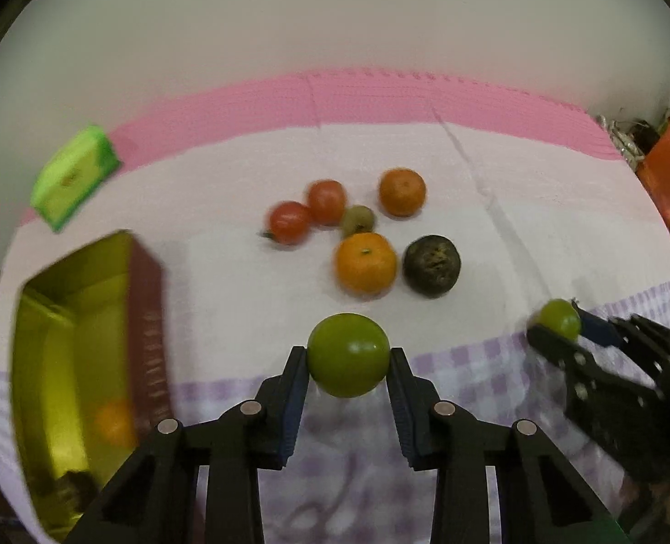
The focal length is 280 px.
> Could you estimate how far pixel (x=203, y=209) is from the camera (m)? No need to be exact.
I'd say 0.22 meters.
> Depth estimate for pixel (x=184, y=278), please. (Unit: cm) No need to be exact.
Around 19 centimeters.
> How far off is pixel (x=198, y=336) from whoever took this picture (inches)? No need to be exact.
Its depth is about 7 inches.
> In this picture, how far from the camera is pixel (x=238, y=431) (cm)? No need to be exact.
Depth: 6 centimeters.
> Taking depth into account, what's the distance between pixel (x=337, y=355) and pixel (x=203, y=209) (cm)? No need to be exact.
19 centimeters or so.
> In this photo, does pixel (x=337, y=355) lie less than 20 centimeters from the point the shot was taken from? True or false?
true
